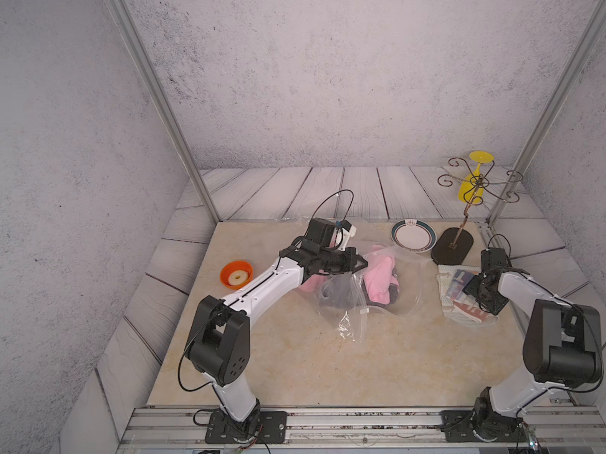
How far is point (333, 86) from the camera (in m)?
0.869
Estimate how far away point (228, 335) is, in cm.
46.0
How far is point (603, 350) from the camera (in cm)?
75.7
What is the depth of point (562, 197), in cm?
88.4
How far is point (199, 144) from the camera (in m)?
1.001
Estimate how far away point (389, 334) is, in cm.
91.4
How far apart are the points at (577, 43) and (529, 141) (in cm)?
28.2
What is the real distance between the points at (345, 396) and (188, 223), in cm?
78.9
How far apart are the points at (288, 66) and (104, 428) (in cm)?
106.0
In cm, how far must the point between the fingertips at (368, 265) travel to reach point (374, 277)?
7.4
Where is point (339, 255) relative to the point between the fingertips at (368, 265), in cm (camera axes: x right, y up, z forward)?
-8.4, 3.1, -7.9
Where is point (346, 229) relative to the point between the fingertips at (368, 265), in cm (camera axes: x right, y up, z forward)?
-6.5, 10.1, -4.1
